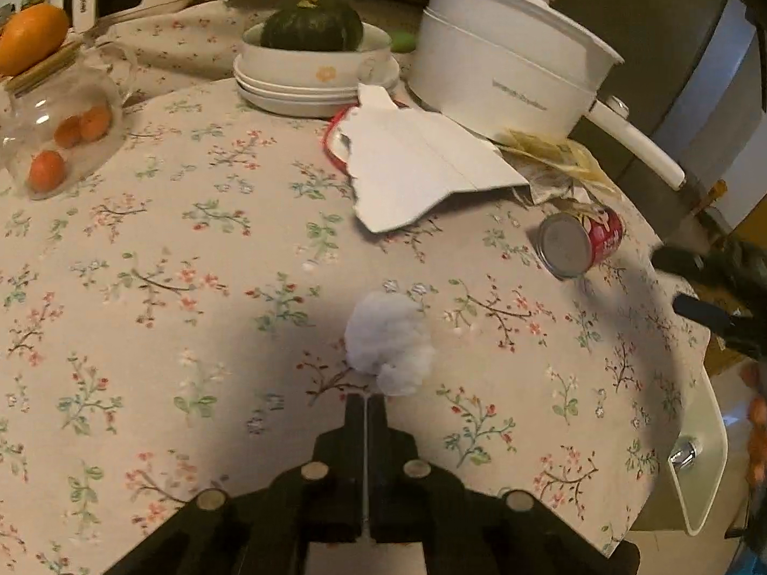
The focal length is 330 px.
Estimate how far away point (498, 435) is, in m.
0.161
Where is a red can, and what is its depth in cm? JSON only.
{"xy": [584, 242], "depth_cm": 19.2}
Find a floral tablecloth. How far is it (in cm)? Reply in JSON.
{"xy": [173, 284], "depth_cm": 16.6}
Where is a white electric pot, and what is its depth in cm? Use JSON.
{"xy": [508, 75], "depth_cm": 21.4}
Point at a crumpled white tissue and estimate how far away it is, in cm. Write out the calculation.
Position in the image: (388, 344)
Opposite edges: (344, 343), (431, 343)
Size in pixels = 431 - 344 = 87 px
Physical size ≈ 4.2 cm
Distance = focal length × physical size / size in pixels = 330 × 4.2 / 87 = 15.9 cm
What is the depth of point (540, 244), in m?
0.227
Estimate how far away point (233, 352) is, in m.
0.157
